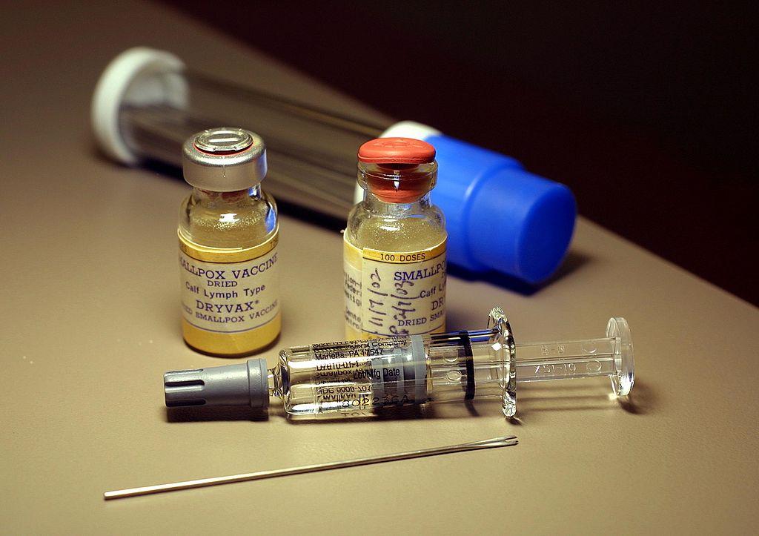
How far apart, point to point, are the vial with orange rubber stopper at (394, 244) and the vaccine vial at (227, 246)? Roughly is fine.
Roughly 1 in.
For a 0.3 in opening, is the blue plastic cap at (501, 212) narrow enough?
No.
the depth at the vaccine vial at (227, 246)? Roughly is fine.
Roughly 8 in.
